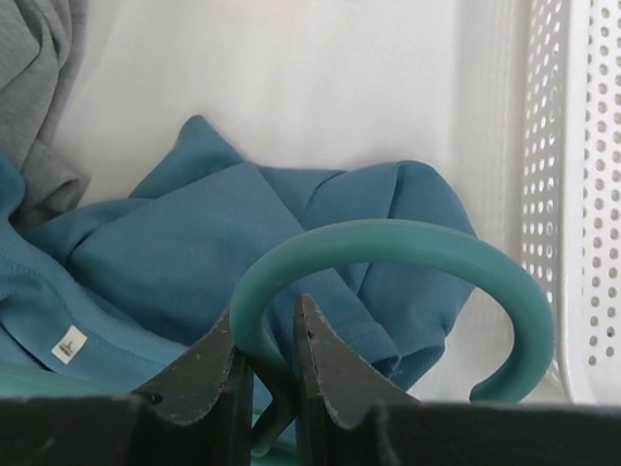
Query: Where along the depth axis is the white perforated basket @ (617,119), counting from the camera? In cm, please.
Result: 31.8 centimetres
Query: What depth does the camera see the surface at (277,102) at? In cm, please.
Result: 29.6 centimetres
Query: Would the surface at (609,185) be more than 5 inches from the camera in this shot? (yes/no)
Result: Yes
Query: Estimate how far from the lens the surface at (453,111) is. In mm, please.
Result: 307 millimetres
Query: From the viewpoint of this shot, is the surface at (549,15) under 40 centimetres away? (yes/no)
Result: Yes
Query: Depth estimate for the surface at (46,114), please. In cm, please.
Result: 27.2 centimetres
